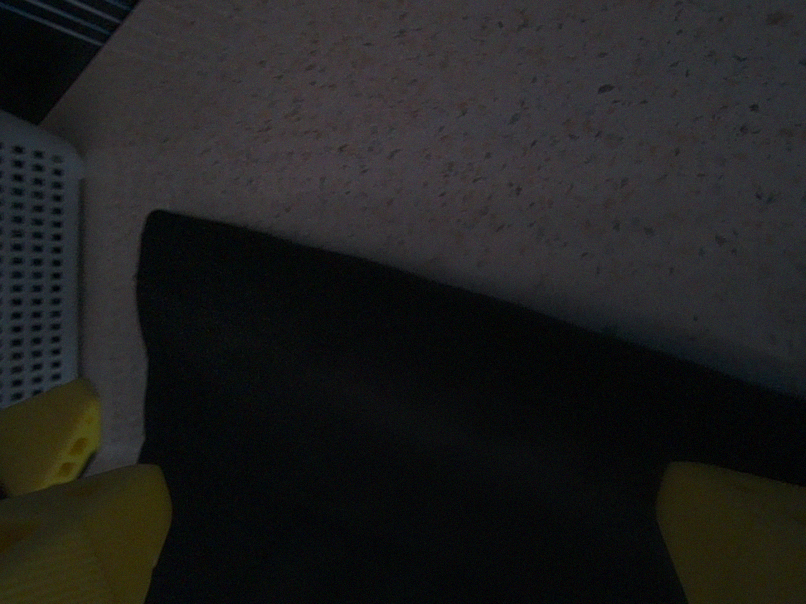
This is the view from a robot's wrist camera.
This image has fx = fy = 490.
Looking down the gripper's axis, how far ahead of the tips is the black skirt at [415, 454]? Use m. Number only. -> 0.067
